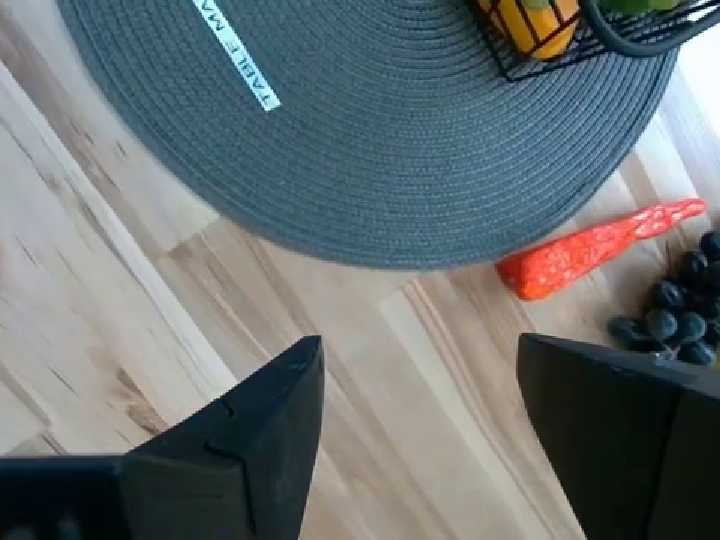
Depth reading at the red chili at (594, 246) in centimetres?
28.5

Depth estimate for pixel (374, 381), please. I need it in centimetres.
29.0

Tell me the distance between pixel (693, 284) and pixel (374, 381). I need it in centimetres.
20.6

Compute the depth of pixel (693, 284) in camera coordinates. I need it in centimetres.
29.1

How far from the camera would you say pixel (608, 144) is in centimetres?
30.2

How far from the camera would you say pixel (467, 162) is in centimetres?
28.8

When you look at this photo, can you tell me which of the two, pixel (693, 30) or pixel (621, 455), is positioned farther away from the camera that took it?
pixel (693, 30)

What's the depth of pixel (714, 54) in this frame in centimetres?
31.1

